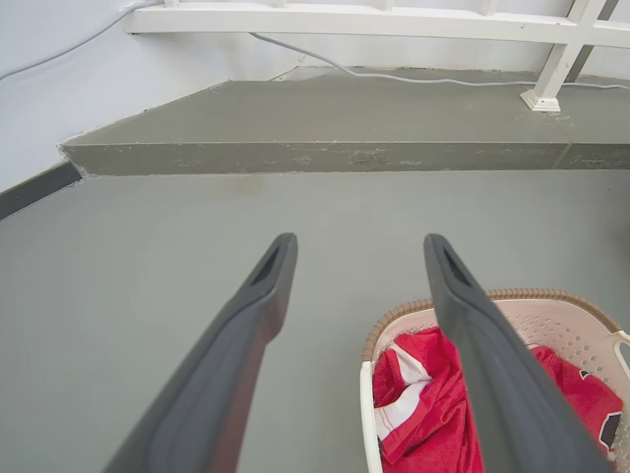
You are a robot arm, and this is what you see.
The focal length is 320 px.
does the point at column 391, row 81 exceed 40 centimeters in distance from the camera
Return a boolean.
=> true
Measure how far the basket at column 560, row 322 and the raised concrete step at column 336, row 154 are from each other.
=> around 45.6 centimeters
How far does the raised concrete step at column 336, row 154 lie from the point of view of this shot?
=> around 62.0 centimeters
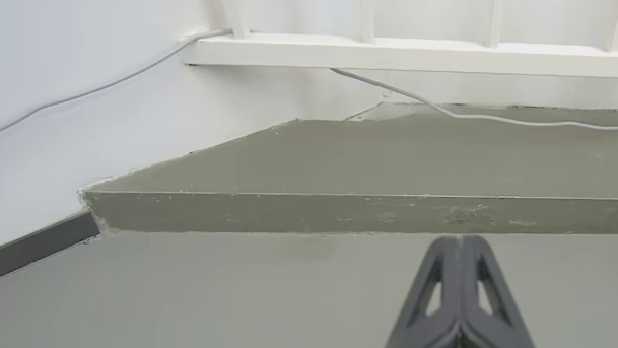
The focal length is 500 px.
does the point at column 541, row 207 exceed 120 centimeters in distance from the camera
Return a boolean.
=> false
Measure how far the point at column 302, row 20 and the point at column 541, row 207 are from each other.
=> around 52.0 centimeters
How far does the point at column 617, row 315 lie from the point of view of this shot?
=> around 57.4 centimeters
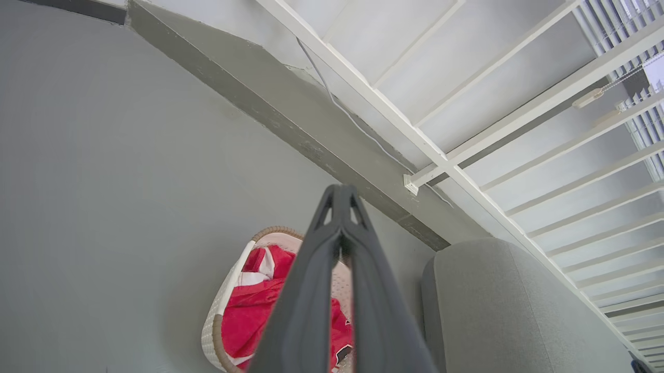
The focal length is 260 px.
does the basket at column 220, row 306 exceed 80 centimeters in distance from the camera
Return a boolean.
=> false
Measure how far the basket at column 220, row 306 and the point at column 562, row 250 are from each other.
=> around 143.5 centimeters
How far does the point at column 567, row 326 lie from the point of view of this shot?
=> around 50.7 centimeters
